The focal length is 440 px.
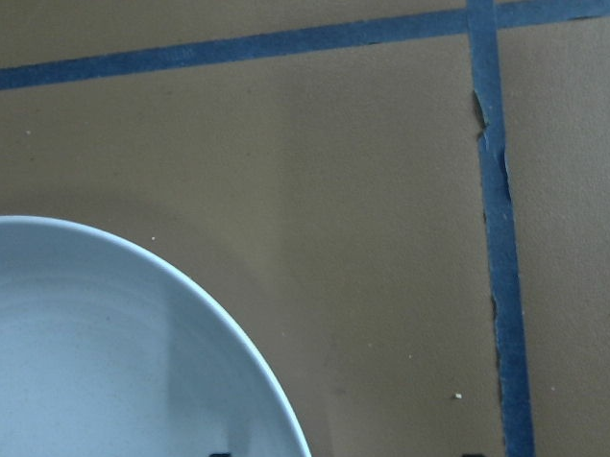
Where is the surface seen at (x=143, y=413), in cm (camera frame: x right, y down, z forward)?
(-6.1, 7.0, 16.7)

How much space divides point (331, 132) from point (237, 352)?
90mm

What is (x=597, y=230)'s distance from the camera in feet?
0.520

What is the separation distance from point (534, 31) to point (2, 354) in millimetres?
240

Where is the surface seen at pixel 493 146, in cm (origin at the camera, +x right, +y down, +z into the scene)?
(7.0, -3.1, 16.5)

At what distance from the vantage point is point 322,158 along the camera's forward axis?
17.3 cm

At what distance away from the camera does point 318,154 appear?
0.174 m

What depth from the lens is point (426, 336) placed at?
0.536 ft

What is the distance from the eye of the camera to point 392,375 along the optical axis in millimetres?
164

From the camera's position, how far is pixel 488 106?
16.7 centimetres

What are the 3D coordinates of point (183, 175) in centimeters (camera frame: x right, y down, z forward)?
(-5.0, -2.2, 18.0)

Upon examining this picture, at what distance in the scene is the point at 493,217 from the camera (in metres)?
0.163

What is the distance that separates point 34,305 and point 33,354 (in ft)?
0.064

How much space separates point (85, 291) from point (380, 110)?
0.438 feet

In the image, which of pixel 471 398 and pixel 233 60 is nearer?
pixel 471 398

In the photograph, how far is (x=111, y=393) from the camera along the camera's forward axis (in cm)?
17.0

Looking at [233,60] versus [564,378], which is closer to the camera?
[564,378]

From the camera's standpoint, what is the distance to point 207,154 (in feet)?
0.589

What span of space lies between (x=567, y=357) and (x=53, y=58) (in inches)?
9.37

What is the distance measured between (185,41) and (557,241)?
0.165 metres
